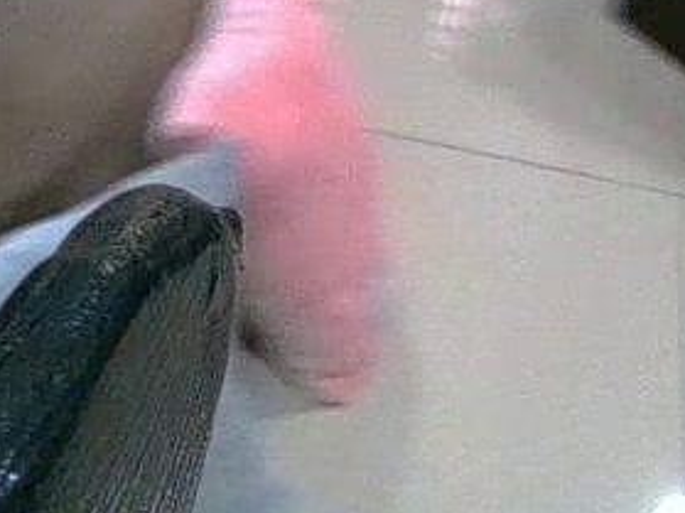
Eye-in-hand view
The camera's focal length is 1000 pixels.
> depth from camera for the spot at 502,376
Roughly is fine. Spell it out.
nine hundred sixty-three millimetres
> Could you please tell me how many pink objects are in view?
There is one pink object in view.
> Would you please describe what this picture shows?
A blurry, soft-looking pink item hangs or rests beside a dark, ridged gripper finger, above a pale, smooth surface with a thin dark line across it.
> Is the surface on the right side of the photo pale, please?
Yes, it is pale.
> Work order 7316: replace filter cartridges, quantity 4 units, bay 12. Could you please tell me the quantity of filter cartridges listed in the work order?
The work order lists a quantity of 4 units.
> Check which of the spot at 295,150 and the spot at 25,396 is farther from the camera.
the spot at 295,150
